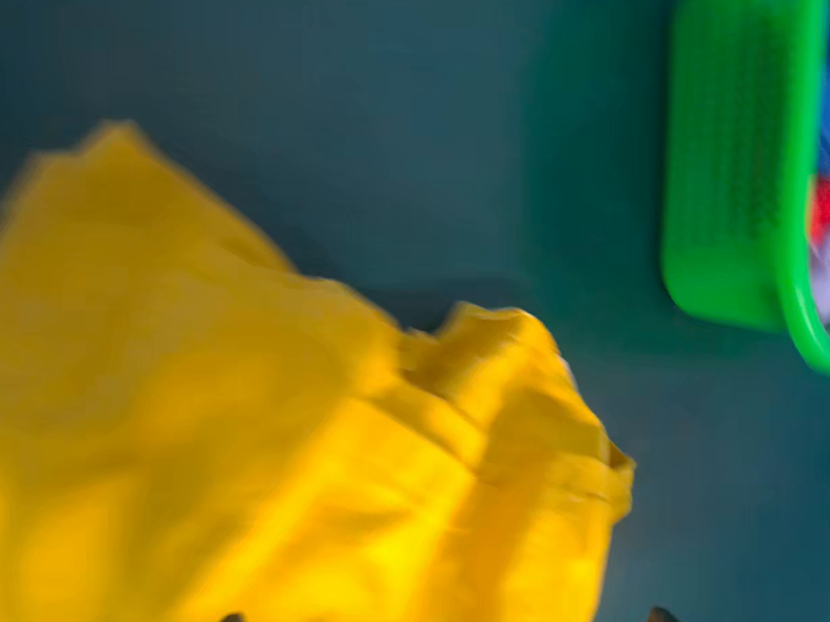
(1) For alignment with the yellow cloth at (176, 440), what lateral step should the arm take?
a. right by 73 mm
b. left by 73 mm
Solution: b
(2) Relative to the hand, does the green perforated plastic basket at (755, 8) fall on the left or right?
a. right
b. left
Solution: a
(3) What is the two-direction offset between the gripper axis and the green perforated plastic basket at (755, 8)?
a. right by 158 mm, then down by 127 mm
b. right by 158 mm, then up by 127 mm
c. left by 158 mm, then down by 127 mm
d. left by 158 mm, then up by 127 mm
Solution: b
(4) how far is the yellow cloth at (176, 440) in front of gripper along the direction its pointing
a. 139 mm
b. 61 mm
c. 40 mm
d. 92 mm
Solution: c
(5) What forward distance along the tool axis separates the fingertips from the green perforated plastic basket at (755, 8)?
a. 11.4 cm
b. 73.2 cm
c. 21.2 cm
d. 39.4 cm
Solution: c
